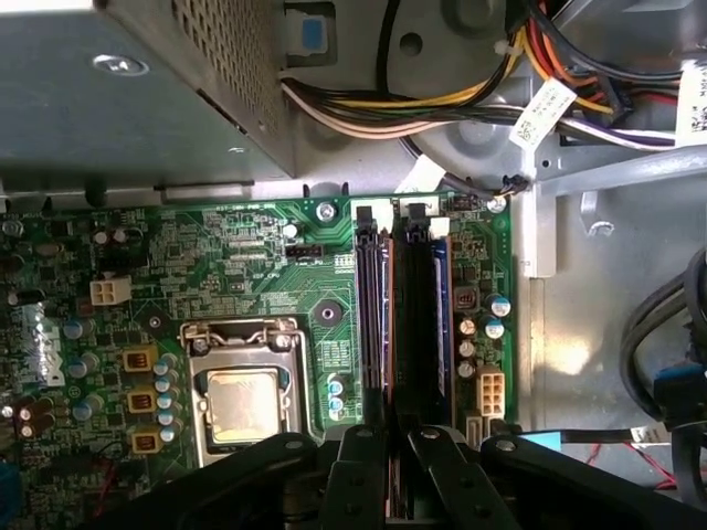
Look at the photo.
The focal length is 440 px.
The camera sees the surface at column 320, row 455 at a depth of 0.110 metres.
Between the green motherboard at pixel column 255, row 277 and the surface at column 141, row 515, the lens is nearest to the surface at column 141, row 515.
Measured point to point, the green motherboard at pixel column 255, row 277 and the surface at column 27, row 314 are 0.101 metres apart.
The 3D distance between the surface at column 358, row 82 and the surface at column 141, row 515 comes to 0.172 metres.
